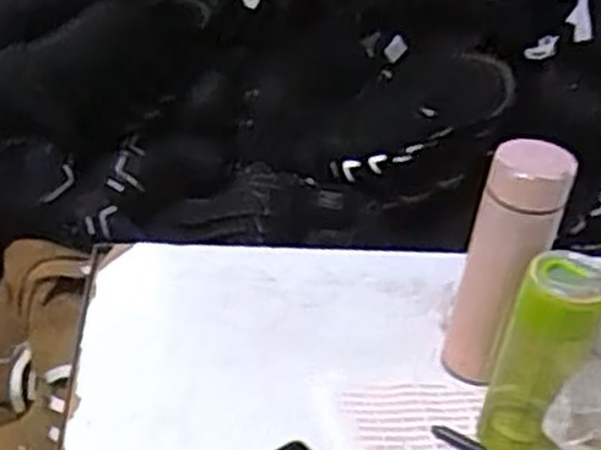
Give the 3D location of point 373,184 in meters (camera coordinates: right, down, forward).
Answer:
(0.144, -0.079, 1.804)

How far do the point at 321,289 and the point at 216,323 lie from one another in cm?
13.2

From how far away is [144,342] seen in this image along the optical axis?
0.867 metres

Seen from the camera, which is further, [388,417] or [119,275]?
[119,275]

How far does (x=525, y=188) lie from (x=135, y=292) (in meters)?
0.426

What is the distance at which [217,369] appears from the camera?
2.773 feet

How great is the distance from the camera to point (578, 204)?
194.3 cm

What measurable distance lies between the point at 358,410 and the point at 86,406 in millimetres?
251

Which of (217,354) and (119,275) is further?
(119,275)

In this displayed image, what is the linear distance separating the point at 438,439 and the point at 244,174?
95.3cm

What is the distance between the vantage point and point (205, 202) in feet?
5.398

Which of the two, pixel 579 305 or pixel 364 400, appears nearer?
pixel 579 305

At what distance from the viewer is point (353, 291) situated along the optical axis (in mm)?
974

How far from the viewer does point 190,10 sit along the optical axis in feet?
6.043

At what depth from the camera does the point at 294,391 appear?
823 millimetres

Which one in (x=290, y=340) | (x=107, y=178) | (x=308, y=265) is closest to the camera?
(x=290, y=340)

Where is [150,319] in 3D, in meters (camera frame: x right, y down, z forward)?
(-0.155, 0.097, 0.900)

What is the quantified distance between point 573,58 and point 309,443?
1.287 meters

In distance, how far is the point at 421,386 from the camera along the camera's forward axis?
848 mm

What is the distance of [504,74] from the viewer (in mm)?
1891

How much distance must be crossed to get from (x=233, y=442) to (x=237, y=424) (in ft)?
0.074

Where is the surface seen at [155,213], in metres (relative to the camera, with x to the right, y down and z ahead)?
(-0.277, -0.021, 1.676)

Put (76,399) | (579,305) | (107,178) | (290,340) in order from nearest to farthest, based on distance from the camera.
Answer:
(579,305) → (76,399) → (290,340) → (107,178)
